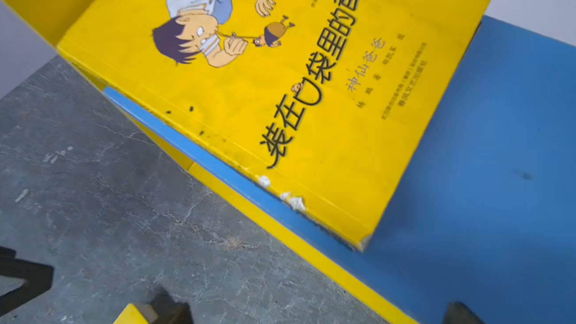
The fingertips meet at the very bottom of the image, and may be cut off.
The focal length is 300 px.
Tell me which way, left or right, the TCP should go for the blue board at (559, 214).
right
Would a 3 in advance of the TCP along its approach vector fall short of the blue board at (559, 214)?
no
